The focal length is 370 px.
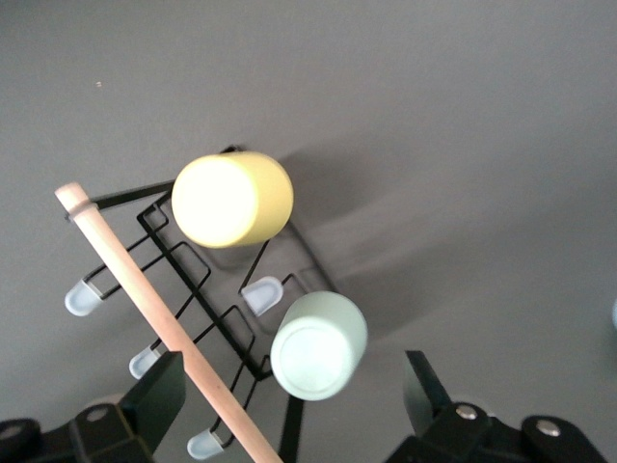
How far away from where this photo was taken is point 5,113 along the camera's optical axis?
378 millimetres

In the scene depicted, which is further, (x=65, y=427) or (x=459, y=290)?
(x=459, y=290)

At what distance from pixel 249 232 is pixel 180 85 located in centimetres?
21.5

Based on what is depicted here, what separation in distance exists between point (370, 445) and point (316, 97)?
0.400 metres

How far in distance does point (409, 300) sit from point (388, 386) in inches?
4.21

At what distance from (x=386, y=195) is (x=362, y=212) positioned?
0.099ft

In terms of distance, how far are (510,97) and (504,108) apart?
1.1 centimetres

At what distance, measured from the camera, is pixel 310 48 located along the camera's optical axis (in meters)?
0.356

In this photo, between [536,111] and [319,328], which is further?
[536,111]

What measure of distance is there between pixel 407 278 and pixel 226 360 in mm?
222

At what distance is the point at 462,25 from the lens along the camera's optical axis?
1.140 ft

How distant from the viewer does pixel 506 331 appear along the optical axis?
1.343 feet

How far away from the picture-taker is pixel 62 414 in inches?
17.65

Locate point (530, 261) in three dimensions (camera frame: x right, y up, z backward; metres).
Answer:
(0.233, -0.031, -0.393)

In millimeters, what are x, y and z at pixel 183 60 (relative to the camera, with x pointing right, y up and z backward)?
(-124, 169, -362)

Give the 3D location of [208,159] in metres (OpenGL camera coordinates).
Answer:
(-0.063, 0.045, -0.230)

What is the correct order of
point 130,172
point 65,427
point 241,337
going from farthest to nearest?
point 241,337 → point 130,172 → point 65,427

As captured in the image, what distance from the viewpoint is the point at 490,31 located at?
34.8 cm

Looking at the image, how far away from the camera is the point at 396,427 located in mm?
438

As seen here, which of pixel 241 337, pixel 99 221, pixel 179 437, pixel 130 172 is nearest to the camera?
pixel 99 221

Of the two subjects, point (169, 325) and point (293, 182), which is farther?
point (293, 182)

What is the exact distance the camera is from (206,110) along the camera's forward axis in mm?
371

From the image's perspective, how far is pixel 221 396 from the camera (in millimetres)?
233
